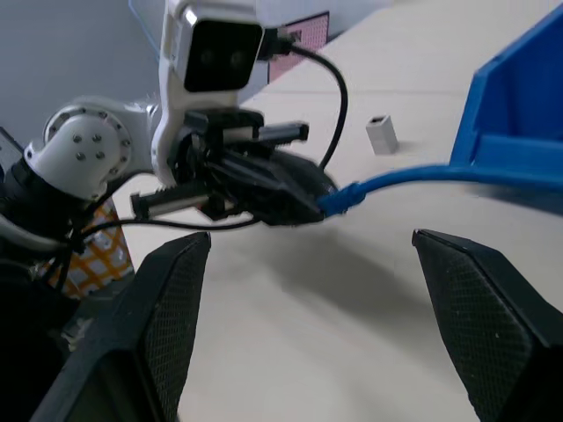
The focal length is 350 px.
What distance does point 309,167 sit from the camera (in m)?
0.165

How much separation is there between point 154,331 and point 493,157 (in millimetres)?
213

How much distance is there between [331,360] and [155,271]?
0.486 ft

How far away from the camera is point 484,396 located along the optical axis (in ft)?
0.226

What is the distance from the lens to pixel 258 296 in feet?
0.843

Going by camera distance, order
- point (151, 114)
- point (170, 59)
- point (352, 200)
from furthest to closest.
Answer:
point (151, 114) → point (170, 59) → point (352, 200)

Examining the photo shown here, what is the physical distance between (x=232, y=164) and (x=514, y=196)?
178 millimetres

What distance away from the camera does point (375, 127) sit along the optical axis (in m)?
0.312

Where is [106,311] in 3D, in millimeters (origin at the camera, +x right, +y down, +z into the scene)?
(-31, 18, 62)

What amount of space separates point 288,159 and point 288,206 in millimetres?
40

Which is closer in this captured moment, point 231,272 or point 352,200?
point 352,200

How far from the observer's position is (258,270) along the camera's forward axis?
280 millimetres

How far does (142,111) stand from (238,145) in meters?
0.093

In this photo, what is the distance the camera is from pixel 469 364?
7.4 centimetres

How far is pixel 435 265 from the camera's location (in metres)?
0.090

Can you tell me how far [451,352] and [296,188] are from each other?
0.083 meters

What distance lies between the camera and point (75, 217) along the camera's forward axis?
268 millimetres

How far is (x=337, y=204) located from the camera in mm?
133

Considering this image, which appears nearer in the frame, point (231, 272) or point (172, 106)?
point (172, 106)

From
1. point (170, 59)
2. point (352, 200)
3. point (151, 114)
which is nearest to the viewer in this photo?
point (352, 200)

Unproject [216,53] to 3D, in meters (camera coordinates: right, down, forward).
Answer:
(-0.031, -0.080, 0.175)

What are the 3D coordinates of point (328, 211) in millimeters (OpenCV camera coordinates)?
(20, 0, 136)

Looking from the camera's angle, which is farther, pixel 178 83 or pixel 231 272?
pixel 231 272
